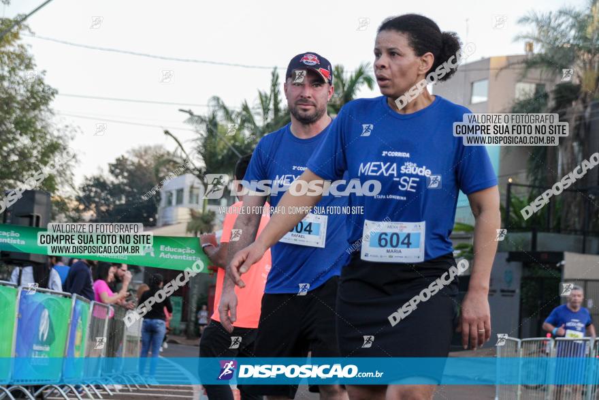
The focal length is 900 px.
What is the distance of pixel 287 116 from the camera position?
34.6 meters

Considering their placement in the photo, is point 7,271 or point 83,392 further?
point 7,271

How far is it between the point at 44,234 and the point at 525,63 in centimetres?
2524

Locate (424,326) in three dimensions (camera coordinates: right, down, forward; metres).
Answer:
(0.50, 0.51, 3.61)

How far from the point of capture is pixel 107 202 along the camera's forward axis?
78.6 metres

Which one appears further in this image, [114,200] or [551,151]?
[114,200]

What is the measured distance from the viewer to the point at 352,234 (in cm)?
397

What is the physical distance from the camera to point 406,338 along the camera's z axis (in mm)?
3609

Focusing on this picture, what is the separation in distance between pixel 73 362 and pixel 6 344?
2029mm

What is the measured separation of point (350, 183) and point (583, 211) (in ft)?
101

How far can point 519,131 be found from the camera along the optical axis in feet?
42.4

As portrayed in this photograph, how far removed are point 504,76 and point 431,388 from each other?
147ft

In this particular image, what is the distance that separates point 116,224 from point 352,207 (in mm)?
15228

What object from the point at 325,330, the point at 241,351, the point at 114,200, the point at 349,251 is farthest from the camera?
the point at 114,200

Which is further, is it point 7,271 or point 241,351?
point 7,271

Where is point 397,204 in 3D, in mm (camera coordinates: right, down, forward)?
(415, 17, 3783)

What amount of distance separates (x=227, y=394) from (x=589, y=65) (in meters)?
30.2

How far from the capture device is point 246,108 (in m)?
36.0

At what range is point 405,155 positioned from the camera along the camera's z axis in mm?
3766

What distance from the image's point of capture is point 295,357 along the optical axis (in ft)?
16.6

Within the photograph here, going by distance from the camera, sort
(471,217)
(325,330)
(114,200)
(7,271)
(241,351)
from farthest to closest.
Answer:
(114,200) > (471,217) > (7,271) > (241,351) > (325,330)

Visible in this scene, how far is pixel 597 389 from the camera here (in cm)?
1162

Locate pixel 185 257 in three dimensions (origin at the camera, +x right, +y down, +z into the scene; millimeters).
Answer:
(-2773, 1391, 21797)
